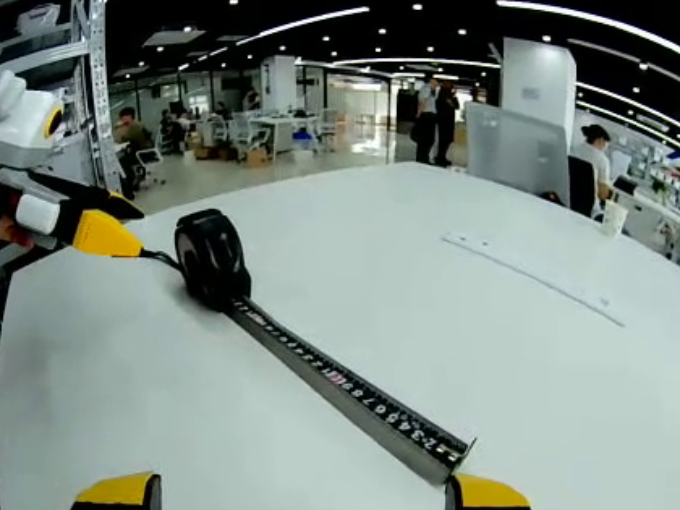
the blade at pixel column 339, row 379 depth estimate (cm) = 22
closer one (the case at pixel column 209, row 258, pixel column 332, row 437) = pixel column 332, row 437
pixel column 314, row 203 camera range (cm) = 62
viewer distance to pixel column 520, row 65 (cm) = 403
